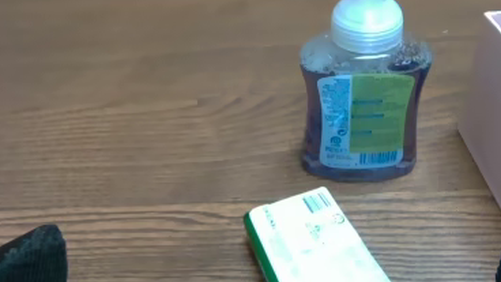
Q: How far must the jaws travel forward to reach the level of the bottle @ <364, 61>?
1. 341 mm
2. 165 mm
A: 2
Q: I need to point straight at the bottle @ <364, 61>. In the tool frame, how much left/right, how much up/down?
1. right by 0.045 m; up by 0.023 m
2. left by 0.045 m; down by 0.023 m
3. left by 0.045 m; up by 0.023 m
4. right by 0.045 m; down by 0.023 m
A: 4
